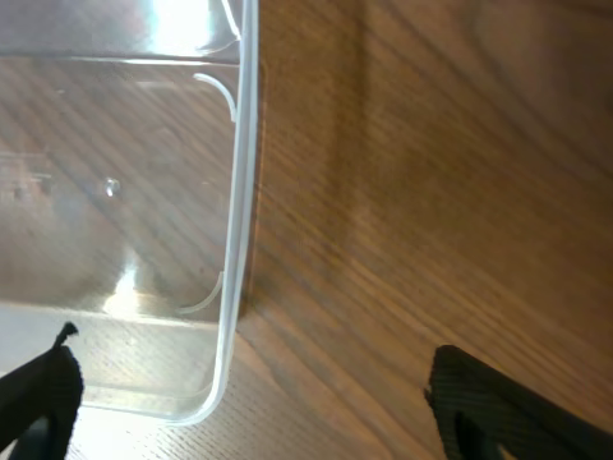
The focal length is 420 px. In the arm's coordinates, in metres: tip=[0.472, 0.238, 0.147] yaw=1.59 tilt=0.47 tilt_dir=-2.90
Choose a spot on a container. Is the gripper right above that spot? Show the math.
Container: at (52, 114)
Going straight down, the gripper lands at: (280, 293)
Offset right in the image: about -0.147 m
Offset up in the image: about 0.112 m
Image right, in the arm's axes = (cos(yaw), sin(yaw)) = (cos(1.59), sin(1.59)) = (-0.019, 1.000)
Image up, in the arm's axes = (-sin(yaw), cos(yaw)) = (-1.000, -0.019)
Move = offset right * image right + offset up * image up = -0.147 * (-0.019, 1.000) + 0.112 * (-1.000, -0.019) = (-0.109, -0.149) m
New position = tip + move = (0.472, 0.238) + (-0.109, -0.149) = (0.363, 0.089) m
Length of the move = sqrt((-0.109)^2 + (-0.149)^2) = 0.185 m
Lined up (within 0.02 m)? 0.185 >= 0.02, so no
